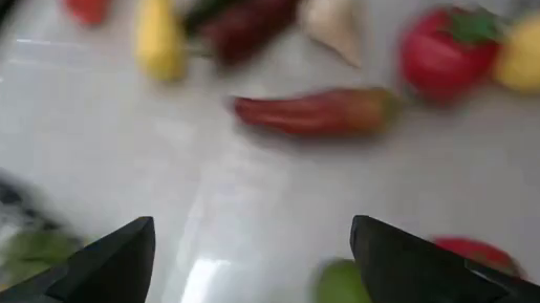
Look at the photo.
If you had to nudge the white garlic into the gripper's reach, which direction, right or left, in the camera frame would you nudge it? left
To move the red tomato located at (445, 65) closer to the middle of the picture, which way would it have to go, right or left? left
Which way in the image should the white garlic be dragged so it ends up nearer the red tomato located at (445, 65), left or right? right
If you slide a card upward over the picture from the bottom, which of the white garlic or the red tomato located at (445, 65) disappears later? the white garlic
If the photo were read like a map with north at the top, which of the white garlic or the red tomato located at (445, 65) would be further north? the white garlic
